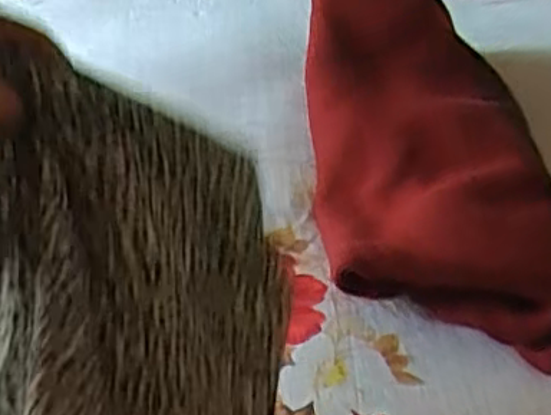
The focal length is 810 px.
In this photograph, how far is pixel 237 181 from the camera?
496 millimetres

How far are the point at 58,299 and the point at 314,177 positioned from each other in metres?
0.51

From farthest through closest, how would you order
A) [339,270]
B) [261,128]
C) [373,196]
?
[261,128] → [373,196] → [339,270]

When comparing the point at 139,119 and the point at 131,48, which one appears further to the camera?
the point at 131,48

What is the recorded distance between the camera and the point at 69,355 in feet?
1.18

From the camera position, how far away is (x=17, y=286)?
40.6 centimetres

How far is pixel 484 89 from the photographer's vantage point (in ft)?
3.10

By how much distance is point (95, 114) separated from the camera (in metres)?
0.42

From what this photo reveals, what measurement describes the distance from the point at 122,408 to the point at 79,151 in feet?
0.43

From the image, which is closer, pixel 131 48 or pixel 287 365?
pixel 287 365

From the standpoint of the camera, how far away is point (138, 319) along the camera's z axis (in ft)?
1.36

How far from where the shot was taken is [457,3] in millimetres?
1249

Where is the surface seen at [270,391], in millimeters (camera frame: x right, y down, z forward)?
(-3, 108, 474)

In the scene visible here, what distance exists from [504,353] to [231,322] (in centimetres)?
30.5

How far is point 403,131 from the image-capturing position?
2.690 feet

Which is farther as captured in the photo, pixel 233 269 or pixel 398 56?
pixel 398 56

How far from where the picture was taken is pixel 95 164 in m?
0.42

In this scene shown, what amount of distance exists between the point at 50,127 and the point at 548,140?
664mm

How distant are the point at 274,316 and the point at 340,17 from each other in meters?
0.56

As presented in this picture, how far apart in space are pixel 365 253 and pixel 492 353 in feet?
0.47

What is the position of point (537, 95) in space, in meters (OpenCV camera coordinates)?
(0.327, -0.140, 1.003)

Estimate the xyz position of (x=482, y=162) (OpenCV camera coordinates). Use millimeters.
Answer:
(198, -43, 766)

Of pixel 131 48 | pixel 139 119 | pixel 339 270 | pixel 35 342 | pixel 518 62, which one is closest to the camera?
pixel 35 342
